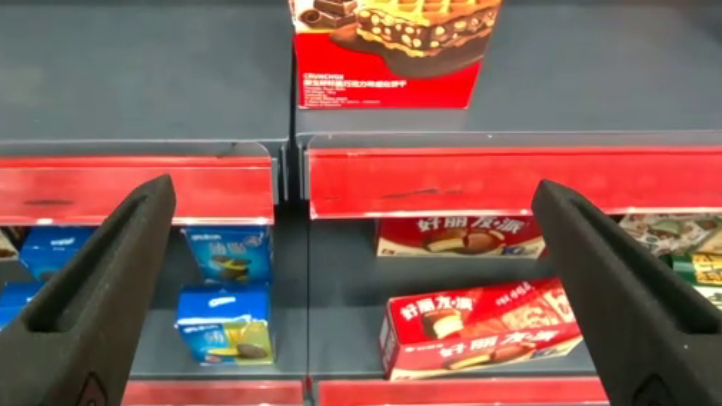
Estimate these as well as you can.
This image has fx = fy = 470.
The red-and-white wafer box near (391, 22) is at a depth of twenty-one centimetres.
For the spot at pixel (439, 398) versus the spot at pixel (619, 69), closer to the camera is the spot at pixel (619, 69).
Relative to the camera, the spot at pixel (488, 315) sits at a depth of forty-nine centimetres.
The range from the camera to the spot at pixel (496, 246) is sixty-three centimetres.
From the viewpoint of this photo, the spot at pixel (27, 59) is twenty-seven centimetres away.
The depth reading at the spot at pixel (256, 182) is twenty-four centimetres.
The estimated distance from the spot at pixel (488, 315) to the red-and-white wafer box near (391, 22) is thirty-six centimetres.
